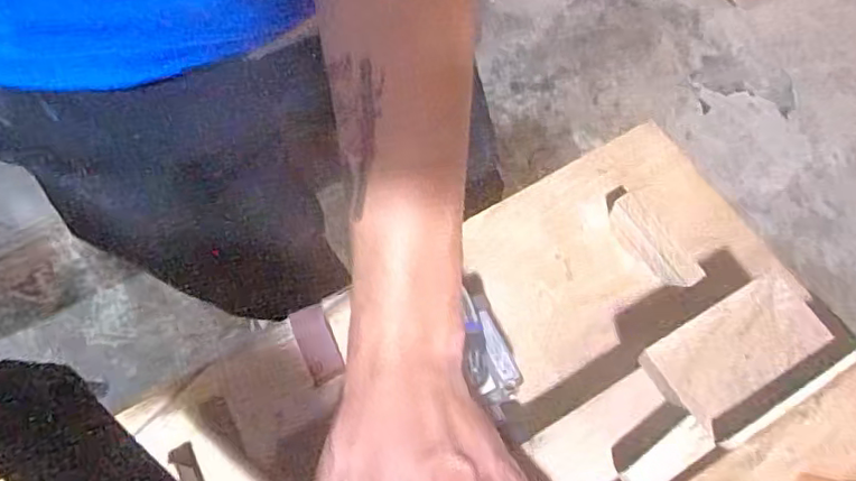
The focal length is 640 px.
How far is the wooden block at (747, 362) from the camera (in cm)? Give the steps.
Edge pixels: (666, 397), (802, 297)
Actual span: about 9.5 cm
Apparent span = sqrt((802 - 666)^2 + (397 - 297)^2) = 169 px
Depth = focal length * actual span / apparent span = 640 * 9.5 / 169 = 36.0 cm
